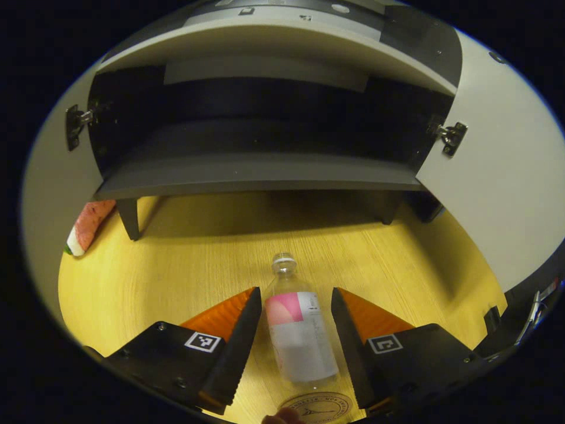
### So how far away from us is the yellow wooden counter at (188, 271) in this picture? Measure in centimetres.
21.3 cm

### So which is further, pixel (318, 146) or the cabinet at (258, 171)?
pixel (318, 146)

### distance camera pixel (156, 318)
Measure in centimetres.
15.5 cm

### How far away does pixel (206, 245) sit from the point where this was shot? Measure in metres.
0.248 m

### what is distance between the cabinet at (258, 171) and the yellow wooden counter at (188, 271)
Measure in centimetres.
17.0 cm

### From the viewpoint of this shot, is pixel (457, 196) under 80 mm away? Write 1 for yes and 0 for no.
0

